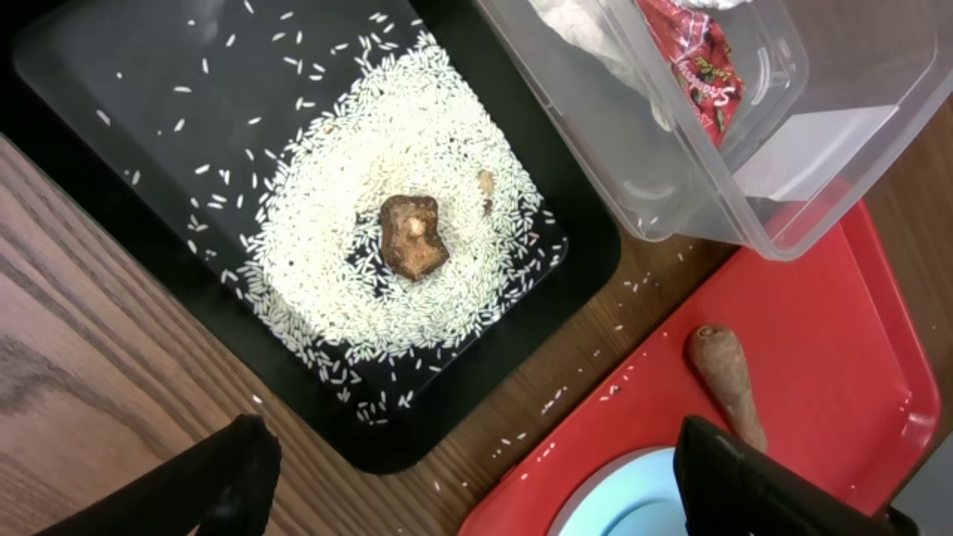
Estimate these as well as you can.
Prompt: In the wrist camera image, does the brown stick at pixel (716, 352) need to be moved right or left to be at the black tray at pixel (384, 447)?
(A) left
(B) right
Response: (A) left

Prompt: In this gripper-camera view, which is farther from the fingertips: the red wrapper at pixel (687, 32) or the red tray at pixel (812, 310)?
(A) the red wrapper
(B) the red tray
Response: (B) the red tray

Prompt: Which way does the red tray at pixel (812, 310) need to move relative to the camera to reach the black tray at pixel (384, 447), farther or closer?
(A) closer
(B) farther
Response: (A) closer

Prompt: Select down or up: on screen, which way is the black tray at pixel (384, 447) from the red tray at pixel (812, 310)?
(A) down
(B) up
Response: (A) down

Prompt: If the robot picked up the brown stick at pixel (716, 352) and carried it over to the red wrapper at pixel (687, 32), would it move up or down in the image?
(A) down
(B) up
Response: (B) up

